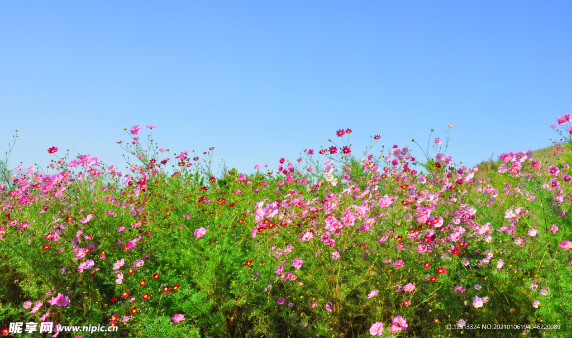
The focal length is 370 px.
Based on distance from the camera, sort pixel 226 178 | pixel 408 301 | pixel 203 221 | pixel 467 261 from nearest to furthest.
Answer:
pixel 408 301, pixel 467 261, pixel 203 221, pixel 226 178

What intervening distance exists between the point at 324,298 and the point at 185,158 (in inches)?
105

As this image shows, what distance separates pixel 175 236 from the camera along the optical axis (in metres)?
3.17

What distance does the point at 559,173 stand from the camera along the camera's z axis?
4.32m

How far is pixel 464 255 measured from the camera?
319cm

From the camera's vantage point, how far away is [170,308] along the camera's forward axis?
263cm

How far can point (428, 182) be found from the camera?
4.10 meters

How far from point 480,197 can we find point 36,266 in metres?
4.78

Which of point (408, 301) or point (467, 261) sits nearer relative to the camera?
point (408, 301)

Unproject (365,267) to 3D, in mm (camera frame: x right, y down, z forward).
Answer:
(560, 694, 2592)

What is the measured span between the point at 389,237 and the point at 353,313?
619 mm

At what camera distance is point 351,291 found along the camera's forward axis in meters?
2.71

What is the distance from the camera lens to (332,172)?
3619 millimetres

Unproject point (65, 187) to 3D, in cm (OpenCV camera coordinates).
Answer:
(-215, 18, 356)

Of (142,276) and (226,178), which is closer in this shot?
(142,276)

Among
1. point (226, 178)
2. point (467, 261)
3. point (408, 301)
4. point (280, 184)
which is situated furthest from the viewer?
point (226, 178)

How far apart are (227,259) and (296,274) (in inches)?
20.8

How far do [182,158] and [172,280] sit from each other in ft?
6.54

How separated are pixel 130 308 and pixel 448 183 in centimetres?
290

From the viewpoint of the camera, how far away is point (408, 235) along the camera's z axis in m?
2.57

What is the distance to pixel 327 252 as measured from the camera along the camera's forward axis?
100 inches

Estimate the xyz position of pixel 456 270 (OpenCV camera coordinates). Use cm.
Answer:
(135, 80, 290)

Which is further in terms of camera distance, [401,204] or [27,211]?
[27,211]
